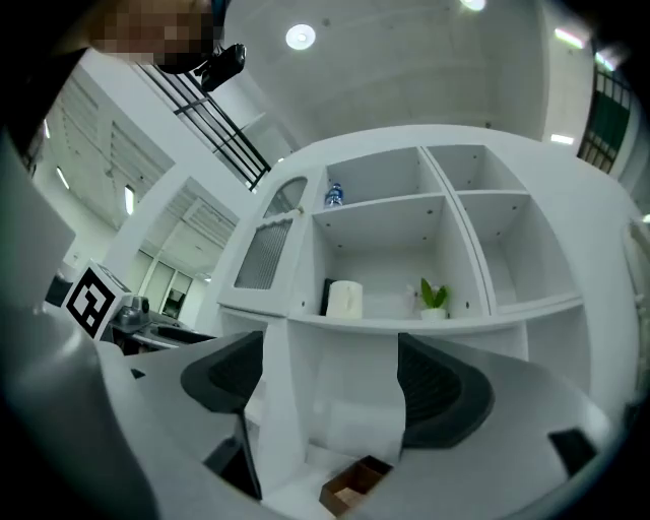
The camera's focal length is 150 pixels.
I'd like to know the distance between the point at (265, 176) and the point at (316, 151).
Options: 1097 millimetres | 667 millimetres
1097 millimetres
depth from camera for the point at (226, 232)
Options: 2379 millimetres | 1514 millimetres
2379 millimetres
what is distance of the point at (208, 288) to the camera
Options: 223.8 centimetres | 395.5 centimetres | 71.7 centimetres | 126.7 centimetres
126.7 centimetres
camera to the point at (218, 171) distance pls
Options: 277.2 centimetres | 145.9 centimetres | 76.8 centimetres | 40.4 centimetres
145.9 centimetres
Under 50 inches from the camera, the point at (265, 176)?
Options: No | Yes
No
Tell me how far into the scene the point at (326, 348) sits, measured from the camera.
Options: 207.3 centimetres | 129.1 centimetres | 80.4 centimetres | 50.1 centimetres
50.1 centimetres
